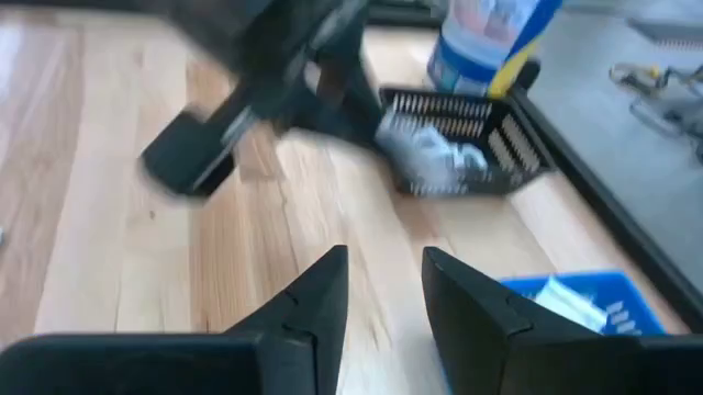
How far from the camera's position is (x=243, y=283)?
25.5 centimetres

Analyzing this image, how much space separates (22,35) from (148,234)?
0.958 ft

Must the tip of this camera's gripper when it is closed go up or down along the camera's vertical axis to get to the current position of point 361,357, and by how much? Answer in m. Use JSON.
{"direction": "down", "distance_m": 0.090}

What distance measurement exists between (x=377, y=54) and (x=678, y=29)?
4.670m

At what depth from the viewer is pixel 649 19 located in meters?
3.519

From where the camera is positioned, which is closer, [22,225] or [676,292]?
[22,225]

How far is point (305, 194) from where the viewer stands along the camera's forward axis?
1.042 feet

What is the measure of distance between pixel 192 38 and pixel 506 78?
1.166ft

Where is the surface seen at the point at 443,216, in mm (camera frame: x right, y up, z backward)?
(85, -18, -334)

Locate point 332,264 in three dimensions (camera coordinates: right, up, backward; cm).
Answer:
(-0.5, -1.7, -9.0)

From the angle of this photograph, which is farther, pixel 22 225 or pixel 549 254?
pixel 549 254

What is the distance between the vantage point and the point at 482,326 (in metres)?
0.067

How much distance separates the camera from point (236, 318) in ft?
0.784

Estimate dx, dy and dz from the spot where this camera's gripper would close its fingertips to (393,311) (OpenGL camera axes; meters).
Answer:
(0.020, -0.067, -0.157)

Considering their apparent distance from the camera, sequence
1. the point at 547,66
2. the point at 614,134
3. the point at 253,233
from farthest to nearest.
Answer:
the point at 547,66
the point at 614,134
the point at 253,233

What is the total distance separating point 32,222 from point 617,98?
3.216m

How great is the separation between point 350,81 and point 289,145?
6.89 inches

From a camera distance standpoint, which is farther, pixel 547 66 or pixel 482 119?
pixel 547 66

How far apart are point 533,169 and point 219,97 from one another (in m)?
0.320

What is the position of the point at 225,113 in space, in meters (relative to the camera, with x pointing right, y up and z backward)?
(-0.063, 0.042, -0.177)

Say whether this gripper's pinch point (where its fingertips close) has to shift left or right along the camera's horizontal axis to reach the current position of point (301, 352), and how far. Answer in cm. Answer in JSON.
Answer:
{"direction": "left", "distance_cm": 1.8}

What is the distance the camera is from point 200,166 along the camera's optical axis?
0.561 feet

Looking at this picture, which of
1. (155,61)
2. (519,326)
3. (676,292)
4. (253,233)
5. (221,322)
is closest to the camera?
(519,326)

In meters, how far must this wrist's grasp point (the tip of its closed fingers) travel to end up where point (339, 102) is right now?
0.108

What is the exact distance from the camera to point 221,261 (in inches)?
10.33

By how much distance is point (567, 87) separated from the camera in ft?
8.090

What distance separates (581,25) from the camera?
10.761 feet
